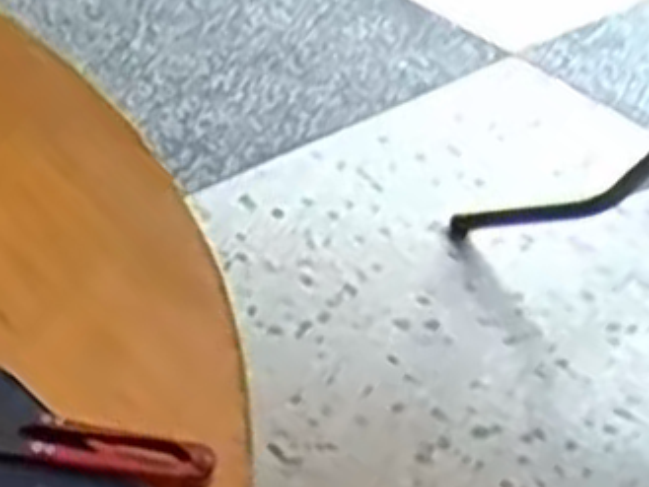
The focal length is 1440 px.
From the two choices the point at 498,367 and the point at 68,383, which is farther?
the point at 498,367

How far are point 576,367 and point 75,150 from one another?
3.765ft

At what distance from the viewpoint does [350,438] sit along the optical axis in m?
1.55

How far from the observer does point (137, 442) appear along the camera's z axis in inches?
20.79

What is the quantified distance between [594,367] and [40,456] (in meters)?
1.29

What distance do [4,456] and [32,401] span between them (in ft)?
0.10

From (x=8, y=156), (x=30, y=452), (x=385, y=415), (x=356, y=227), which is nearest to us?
(x=30, y=452)

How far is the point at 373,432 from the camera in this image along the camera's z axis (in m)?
1.57

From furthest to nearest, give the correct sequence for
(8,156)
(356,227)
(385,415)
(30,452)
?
(356,227) > (385,415) > (8,156) > (30,452)

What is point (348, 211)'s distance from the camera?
6.121 feet

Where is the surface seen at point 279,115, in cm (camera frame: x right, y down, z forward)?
(-6.3, -17.8, 199.4)

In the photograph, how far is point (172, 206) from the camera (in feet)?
2.19

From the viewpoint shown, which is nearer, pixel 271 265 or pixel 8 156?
pixel 8 156

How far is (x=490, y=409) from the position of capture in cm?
164.3

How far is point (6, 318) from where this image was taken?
57.7 cm

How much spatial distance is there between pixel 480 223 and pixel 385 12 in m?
0.46

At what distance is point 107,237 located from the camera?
0.63 metres

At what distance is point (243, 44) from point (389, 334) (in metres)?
0.60

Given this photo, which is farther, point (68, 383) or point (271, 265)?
point (271, 265)

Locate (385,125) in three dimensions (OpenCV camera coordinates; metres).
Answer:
(0.082, -0.161, 1.966)

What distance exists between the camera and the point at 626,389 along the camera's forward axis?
170.9cm

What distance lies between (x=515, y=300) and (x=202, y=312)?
1234 millimetres

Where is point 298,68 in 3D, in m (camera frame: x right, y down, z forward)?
(-0.038, -0.254, 2.084)
